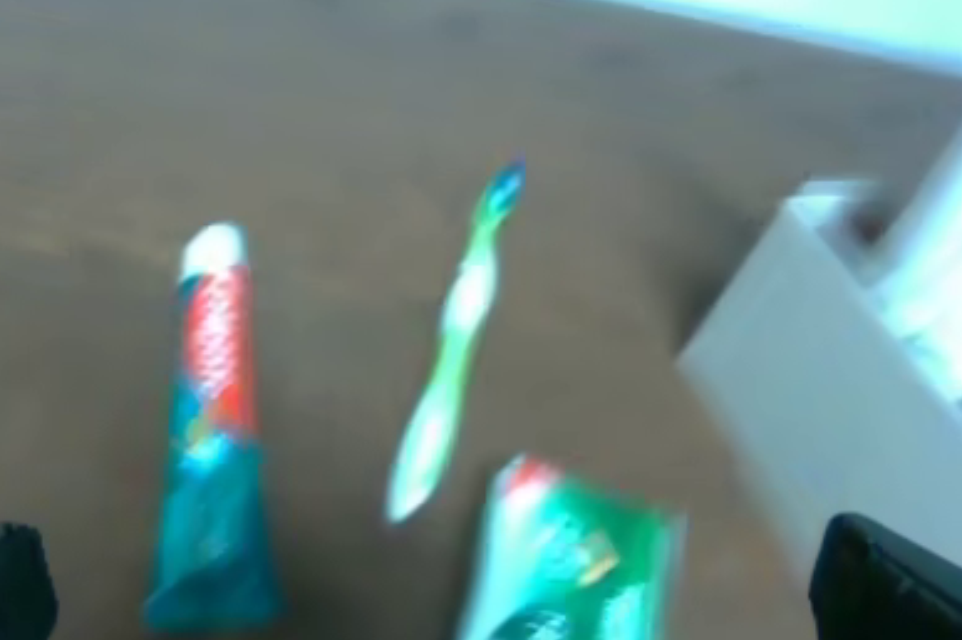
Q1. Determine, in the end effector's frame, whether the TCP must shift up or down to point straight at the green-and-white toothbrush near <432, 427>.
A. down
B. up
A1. A. down

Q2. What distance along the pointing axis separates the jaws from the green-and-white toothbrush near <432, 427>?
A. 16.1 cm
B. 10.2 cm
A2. A. 16.1 cm

